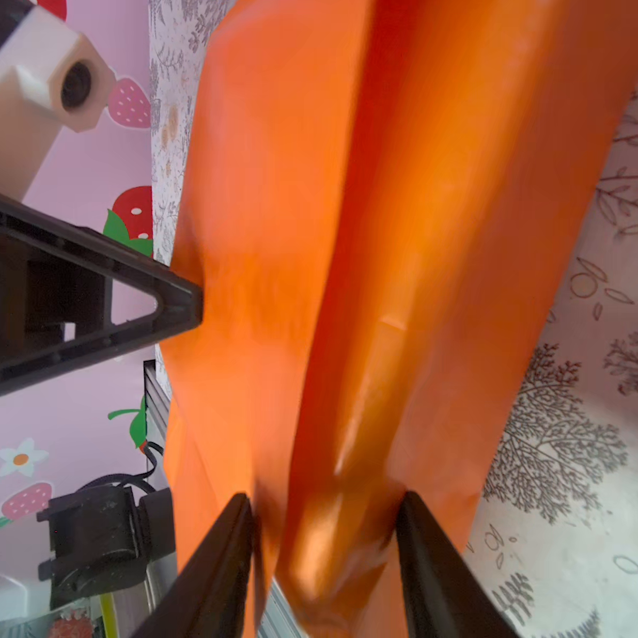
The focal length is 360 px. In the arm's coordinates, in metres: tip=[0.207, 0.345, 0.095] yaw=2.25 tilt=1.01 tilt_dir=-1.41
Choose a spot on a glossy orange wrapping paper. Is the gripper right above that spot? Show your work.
Glossy orange wrapping paper: at (403, 129)
Going straight down, the gripper lands at: (321, 514)
Error right in the picture ≈ 0.033 m
Error up in the picture ≈ 0.080 m
Picture right, in the arm's axes = (cos(yaw), sin(yaw)) = (cos(2.25), sin(2.25)) = (-0.628, 0.778)
Picture up, in the arm's axes = (-sin(yaw), cos(yaw)) = (-0.778, -0.628)
Move = error right · picture right + error up · picture up = 0.033 · (-0.628, 0.778) + 0.080 · (-0.778, -0.628) = (-0.083, -0.025) m
Target = tip + move = (0.207, 0.345) + (-0.083, -0.025) = (0.124, 0.320) m
Length of the move = √((-0.083)² + (-0.025)²) = 0.087 m
Lined up (within 0.02 m)? 0.087 ≥ 0.02, so no
